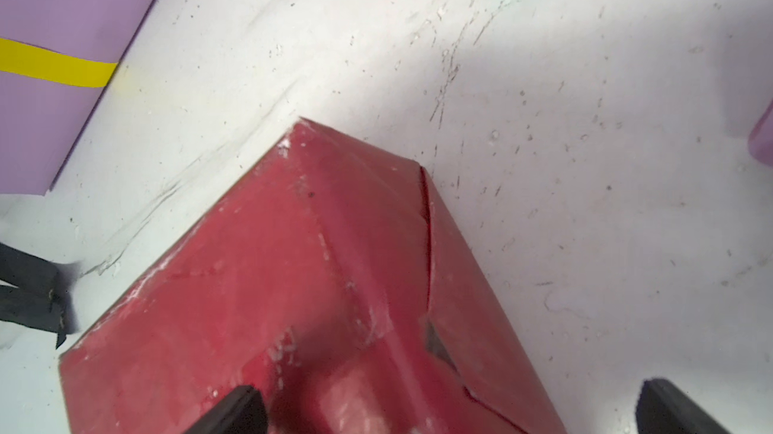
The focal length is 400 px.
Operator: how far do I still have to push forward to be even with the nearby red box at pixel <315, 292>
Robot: approx. 12 mm
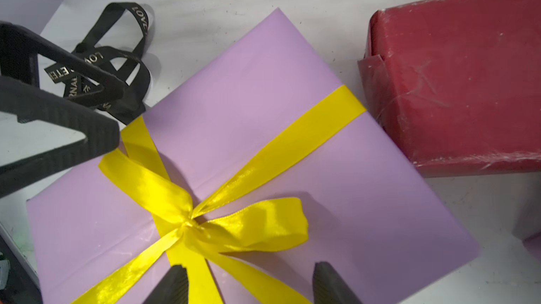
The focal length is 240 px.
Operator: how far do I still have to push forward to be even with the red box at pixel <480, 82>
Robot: approx. 110 mm
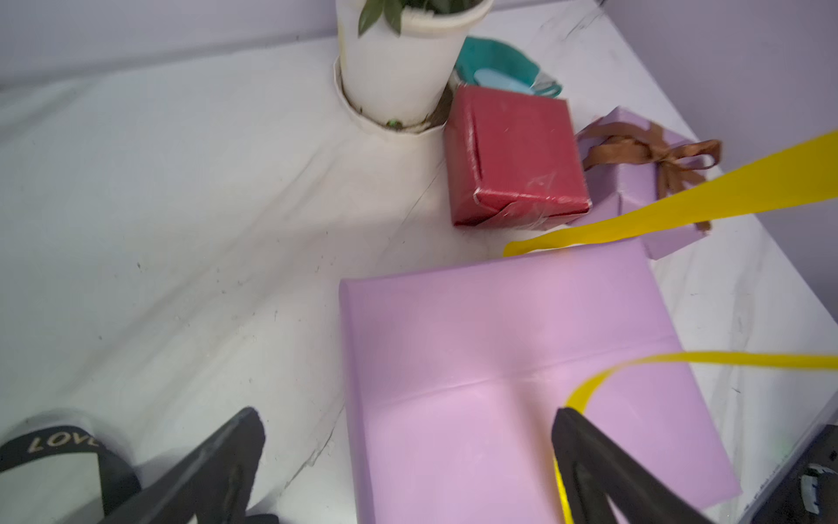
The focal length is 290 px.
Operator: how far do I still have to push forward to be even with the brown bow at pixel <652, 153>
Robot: approx. 291 mm
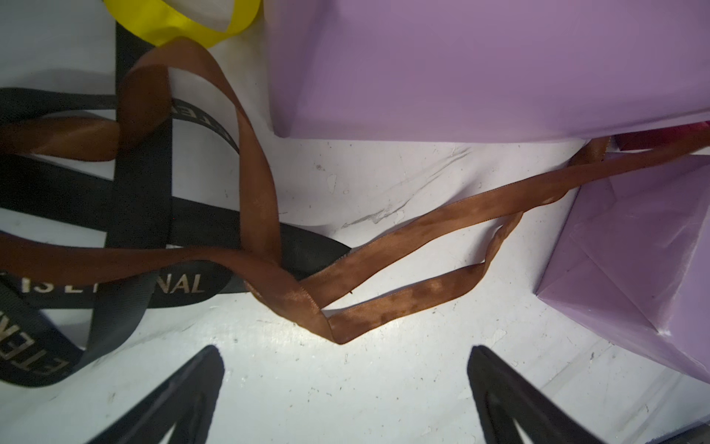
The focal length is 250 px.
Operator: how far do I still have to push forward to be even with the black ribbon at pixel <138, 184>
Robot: approx. 62 mm
